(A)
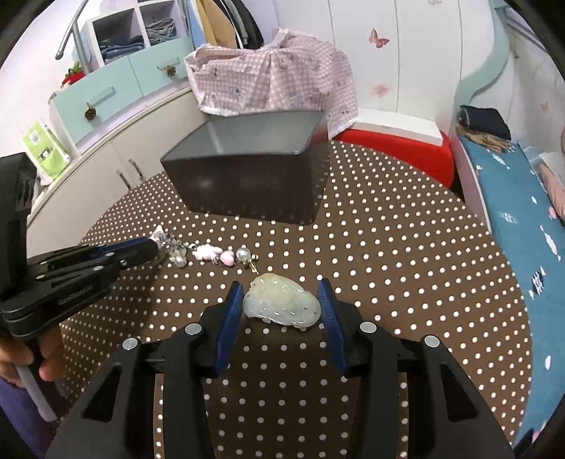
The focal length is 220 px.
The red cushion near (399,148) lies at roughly 97.2 centimetres from the camera.
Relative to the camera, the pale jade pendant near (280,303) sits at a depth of 11.2 centimetres.
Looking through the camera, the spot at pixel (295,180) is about 15.0 centimetres away.
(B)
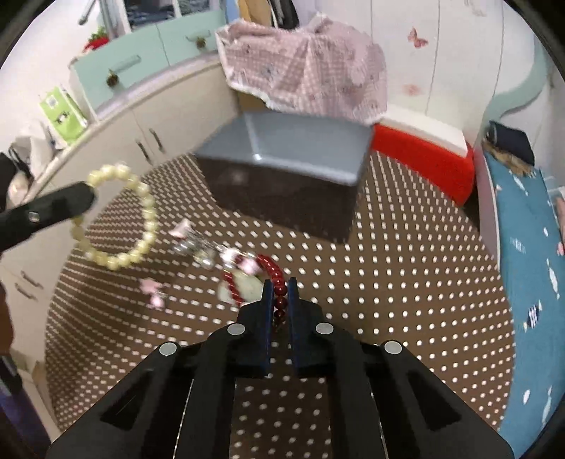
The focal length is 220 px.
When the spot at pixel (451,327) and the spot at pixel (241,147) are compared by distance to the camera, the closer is the spot at pixel (451,327).
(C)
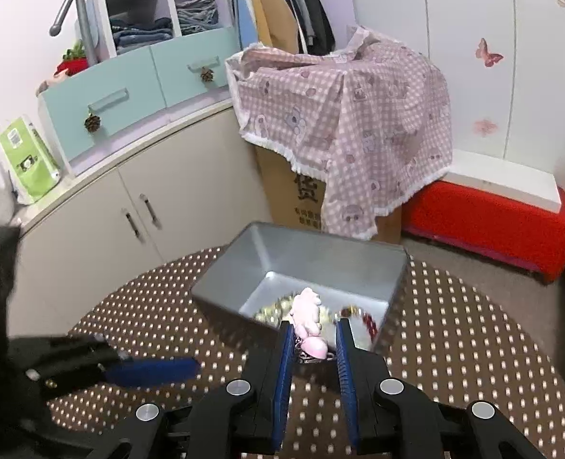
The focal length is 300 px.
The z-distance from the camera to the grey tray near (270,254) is 28.6 centimetres.
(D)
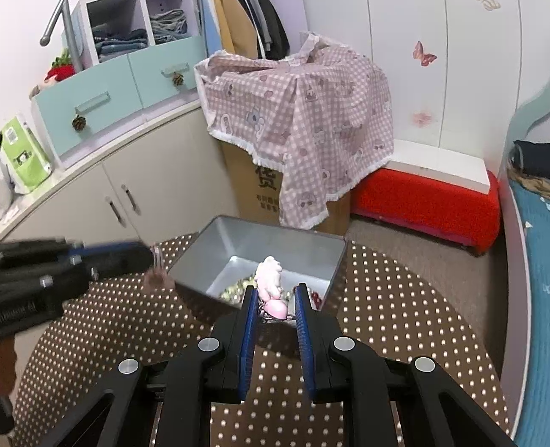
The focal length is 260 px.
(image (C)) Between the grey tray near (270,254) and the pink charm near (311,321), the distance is 17.0 centimetres.
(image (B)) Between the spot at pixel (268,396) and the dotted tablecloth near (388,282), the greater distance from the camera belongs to the dotted tablecloth near (388,282).
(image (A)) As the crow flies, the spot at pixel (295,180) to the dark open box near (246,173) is 3.7 centimetres.
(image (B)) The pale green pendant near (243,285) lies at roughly 15.7 centimetres from the camera.
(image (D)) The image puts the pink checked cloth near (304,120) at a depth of 74.3 centimetres.
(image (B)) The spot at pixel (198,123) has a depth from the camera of 83.4 centimetres.
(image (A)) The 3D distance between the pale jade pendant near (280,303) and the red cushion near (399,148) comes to 118.4 centimetres.
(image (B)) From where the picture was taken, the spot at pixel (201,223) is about 22.1 centimetres away.
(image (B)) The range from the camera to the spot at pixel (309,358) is 6.8 centimetres.
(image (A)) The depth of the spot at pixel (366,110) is 114.6 centimetres.
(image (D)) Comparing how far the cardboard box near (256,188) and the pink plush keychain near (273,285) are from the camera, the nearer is the pink plush keychain.
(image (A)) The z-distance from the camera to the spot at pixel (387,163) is 22.3 centimetres.
